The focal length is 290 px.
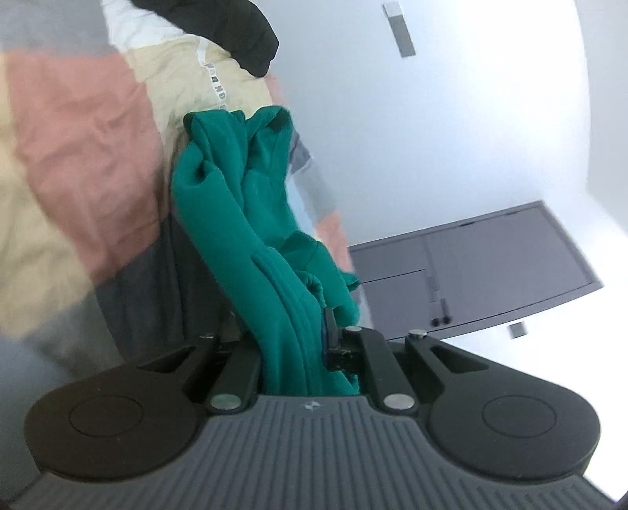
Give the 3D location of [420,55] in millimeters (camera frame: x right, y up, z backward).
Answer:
(626, 1141, -1376)

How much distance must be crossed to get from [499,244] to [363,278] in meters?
1.030

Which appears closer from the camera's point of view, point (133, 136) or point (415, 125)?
point (133, 136)

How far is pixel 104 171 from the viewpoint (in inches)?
8.73

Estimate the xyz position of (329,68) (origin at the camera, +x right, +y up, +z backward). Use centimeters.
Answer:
(8.6, 106.1, -149.5)

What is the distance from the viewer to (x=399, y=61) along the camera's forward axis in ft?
4.668

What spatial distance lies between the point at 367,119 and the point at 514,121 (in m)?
1.057

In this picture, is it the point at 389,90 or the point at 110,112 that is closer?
the point at 110,112

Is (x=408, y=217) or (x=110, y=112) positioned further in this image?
(x=408, y=217)

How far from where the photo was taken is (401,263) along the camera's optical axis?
6.653ft

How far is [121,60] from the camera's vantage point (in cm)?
23.3

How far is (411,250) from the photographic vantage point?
2.085 m

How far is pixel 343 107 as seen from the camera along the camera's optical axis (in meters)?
1.654

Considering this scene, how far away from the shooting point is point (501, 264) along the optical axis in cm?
163.8

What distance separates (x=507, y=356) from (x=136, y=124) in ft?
5.466

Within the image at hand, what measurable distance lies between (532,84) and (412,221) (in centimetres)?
141.8

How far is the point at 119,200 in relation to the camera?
0.238 meters

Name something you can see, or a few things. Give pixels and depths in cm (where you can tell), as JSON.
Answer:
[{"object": "green garment", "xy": [251, 220]}, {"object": "patchwork cover", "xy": [79, 130], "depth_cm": 18.7}, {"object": "dark grey door", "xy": [471, 271], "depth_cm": 170.7}]
